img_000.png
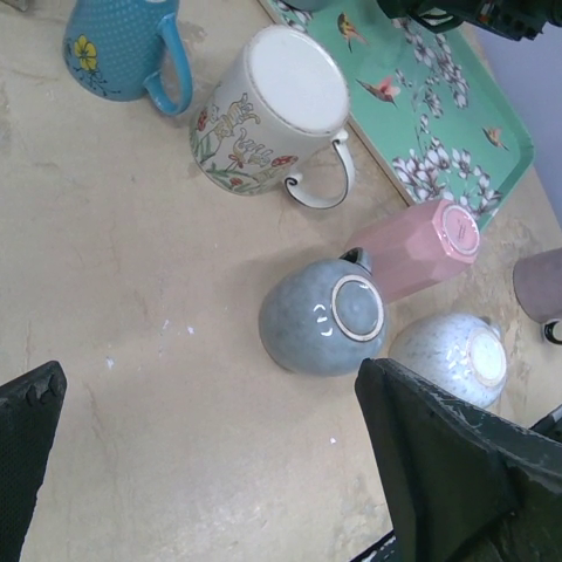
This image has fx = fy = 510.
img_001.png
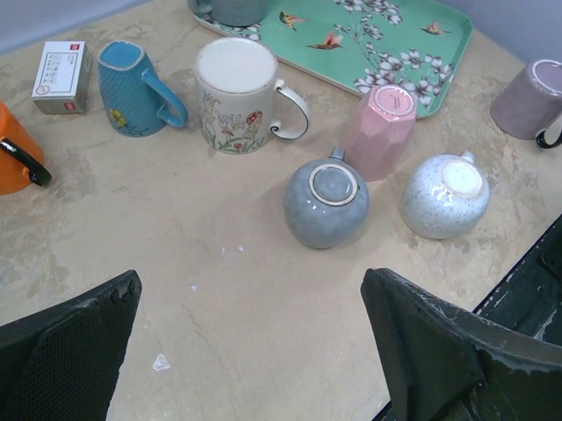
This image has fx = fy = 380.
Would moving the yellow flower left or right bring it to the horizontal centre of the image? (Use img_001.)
right

